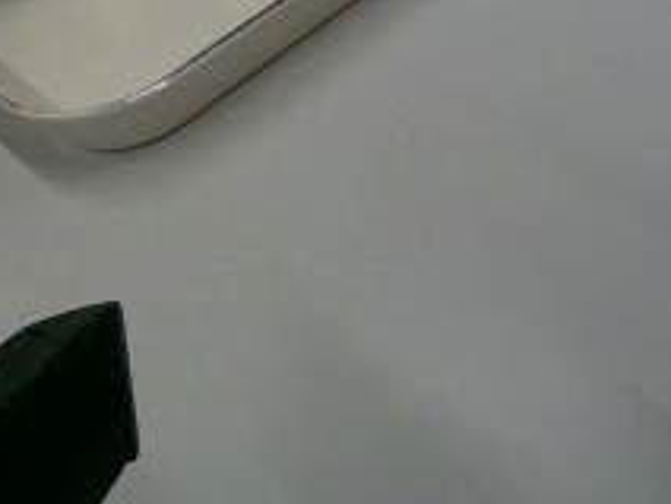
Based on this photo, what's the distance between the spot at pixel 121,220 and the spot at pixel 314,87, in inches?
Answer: 2.3 in.
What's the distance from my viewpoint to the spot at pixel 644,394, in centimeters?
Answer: 11.6 cm.
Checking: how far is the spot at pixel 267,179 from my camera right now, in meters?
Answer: 0.166 m.
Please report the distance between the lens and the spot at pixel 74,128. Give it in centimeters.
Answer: 17.0 cm.
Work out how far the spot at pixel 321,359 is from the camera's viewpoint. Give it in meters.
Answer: 0.133 m.
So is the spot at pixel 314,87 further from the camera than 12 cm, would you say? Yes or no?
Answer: Yes.
